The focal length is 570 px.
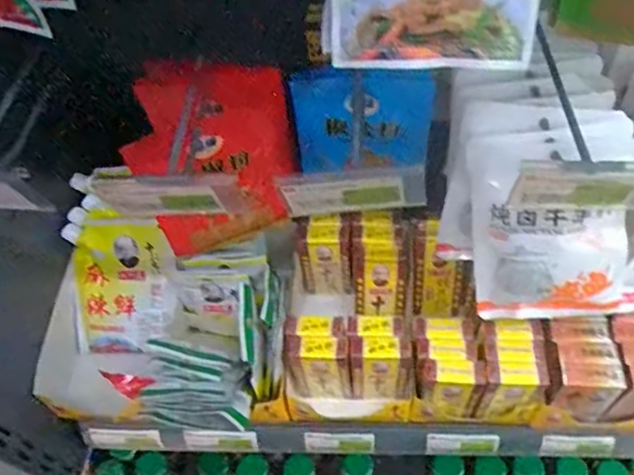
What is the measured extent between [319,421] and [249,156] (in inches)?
12.01

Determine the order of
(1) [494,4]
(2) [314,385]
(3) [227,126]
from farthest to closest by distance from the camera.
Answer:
(2) [314,385] → (3) [227,126] → (1) [494,4]

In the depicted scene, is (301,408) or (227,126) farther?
(301,408)

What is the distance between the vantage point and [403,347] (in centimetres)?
56.4

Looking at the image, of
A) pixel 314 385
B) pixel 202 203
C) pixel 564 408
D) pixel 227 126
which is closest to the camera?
pixel 202 203

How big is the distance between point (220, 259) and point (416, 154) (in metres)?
0.232

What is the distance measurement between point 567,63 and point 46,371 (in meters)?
0.644

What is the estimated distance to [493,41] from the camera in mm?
313

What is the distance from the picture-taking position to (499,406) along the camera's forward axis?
23.35 inches

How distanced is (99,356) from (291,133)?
1.235ft

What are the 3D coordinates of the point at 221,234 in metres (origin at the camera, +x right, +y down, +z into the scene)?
(-0.094, -0.003, 0.571)

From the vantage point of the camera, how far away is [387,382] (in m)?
0.623

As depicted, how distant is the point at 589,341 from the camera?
1.818ft

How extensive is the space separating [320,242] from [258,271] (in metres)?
0.077

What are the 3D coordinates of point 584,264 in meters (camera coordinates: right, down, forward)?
(0.218, 0.022, 0.456)

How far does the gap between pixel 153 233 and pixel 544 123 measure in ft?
1.392

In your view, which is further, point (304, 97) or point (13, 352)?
point (13, 352)

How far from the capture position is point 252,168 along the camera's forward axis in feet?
1.710

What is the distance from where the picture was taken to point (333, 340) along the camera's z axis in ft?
1.908

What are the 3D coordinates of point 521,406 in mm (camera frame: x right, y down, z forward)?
(214, 176, 589)

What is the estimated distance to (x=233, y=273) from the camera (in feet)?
2.023

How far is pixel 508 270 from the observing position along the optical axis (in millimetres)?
482
